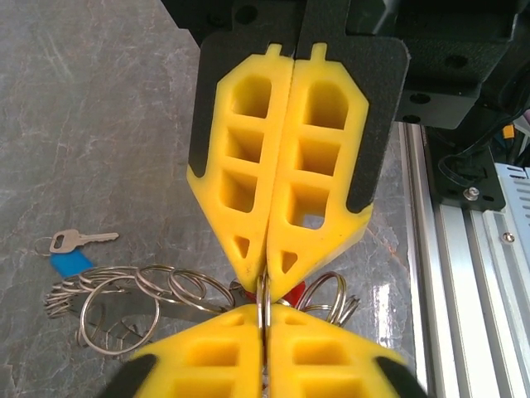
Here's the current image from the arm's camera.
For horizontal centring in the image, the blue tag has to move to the right.
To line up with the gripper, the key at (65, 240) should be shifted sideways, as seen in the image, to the right.
